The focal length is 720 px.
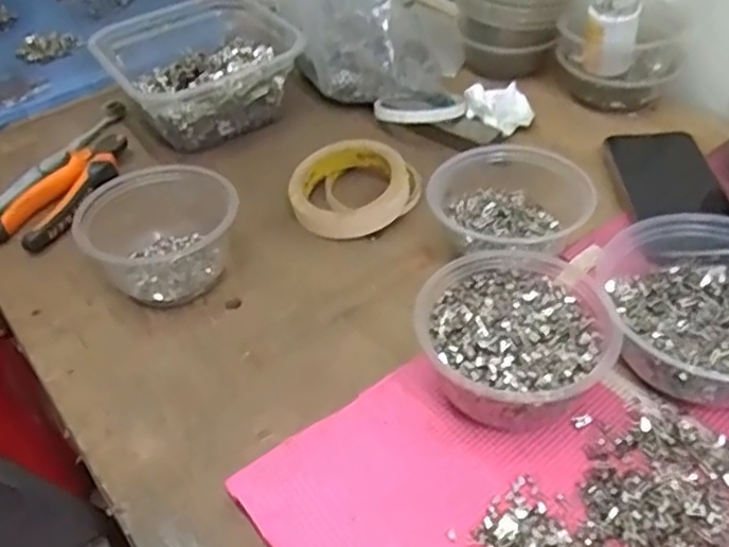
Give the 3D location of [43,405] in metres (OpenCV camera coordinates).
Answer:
(-0.530, 0.218, 1.189)

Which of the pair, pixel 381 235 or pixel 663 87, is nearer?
pixel 381 235

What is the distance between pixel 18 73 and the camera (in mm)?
753

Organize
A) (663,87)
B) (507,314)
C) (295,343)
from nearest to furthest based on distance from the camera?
(507,314) < (295,343) < (663,87)

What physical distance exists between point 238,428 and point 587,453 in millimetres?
213

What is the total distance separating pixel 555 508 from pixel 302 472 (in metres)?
0.14

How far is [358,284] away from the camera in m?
0.55

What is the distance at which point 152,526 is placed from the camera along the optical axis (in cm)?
41.3

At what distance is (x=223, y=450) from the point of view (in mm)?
445

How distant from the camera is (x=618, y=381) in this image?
0.45m

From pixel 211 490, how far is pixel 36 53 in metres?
0.62

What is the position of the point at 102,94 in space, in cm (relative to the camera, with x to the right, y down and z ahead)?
(-27.4, -18.7, 75.3)

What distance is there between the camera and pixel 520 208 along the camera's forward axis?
1.826ft

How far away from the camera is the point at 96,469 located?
0.44 m

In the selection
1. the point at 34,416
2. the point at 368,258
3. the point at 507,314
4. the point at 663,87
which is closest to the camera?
the point at 507,314

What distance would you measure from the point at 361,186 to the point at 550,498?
0.32 m

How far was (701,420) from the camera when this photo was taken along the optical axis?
42.3cm

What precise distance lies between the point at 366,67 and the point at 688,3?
11.96 inches

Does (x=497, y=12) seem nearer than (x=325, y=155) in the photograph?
No

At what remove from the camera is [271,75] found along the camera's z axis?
26.27 inches

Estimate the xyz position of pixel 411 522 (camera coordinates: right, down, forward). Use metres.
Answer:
(0.026, 0.137, 0.395)

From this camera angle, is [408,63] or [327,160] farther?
[408,63]

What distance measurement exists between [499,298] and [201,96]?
13.96 inches
